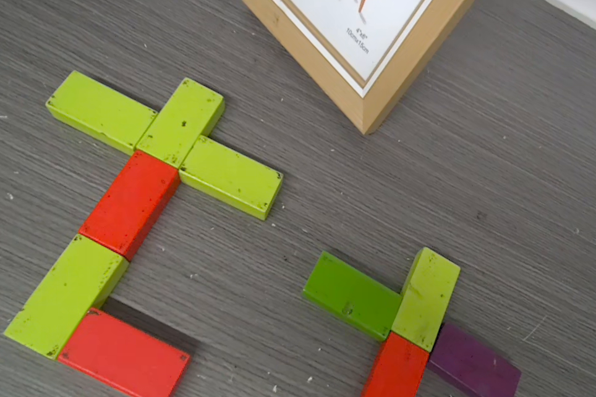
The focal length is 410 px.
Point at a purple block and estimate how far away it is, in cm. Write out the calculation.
Position in the image: (467, 364)
Edges: (435, 343), (514, 395)
Size in the image = √((514 - 435)² + (395 - 343)²) = 95 px
Real size ≈ 5.9 cm
Distance = focal length × real size / size in the image = 410 × 5.9 / 95 = 25.5 cm
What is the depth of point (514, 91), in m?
0.37
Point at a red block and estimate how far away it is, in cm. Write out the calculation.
Position in the image: (133, 362)
Edges: (74, 332), (177, 383)
Size in the image = √((177 - 74)² + (383 - 332)²) = 115 px
Real size ≈ 6.0 cm
Distance = focal length × real size / size in the image = 410 × 6.0 / 115 = 21.4 cm
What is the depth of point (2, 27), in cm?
29.3
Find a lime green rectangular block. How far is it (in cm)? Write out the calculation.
Position in the image: (80, 281)
Edges: (42, 280), (86, 312)
Size in the image = √((86 - 42)² + (312 - 280)²) = 54 px
Real size ≈ 2.9 cm
Distance = focal length × real size / size in the image = 410 × 2.9 / 54 = 22.0 cm
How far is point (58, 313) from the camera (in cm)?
22.2
